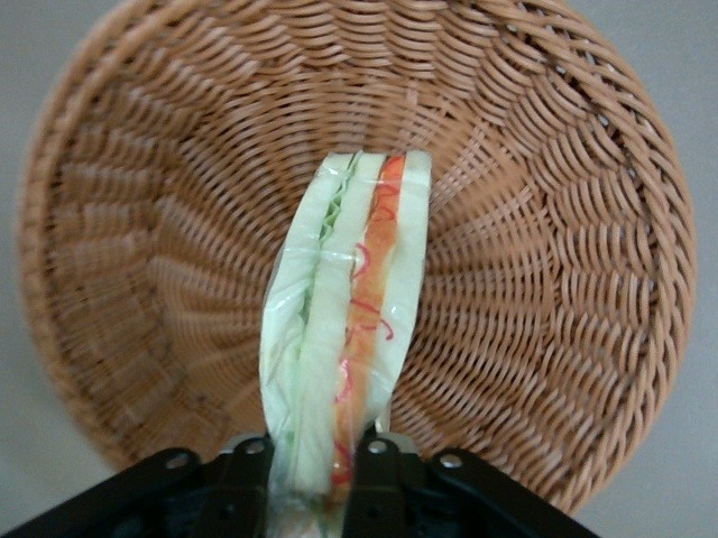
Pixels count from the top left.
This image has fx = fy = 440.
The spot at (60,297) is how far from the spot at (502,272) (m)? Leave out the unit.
0.215

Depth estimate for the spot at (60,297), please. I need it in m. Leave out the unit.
0.208

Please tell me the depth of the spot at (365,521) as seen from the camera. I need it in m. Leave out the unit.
0.084

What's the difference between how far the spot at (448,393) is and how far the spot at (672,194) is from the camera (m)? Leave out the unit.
0.078

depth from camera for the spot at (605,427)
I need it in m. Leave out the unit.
0.193

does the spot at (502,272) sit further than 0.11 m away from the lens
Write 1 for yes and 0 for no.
1

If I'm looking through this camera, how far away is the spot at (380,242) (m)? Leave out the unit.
0.154

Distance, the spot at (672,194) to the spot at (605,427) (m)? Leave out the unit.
0.103

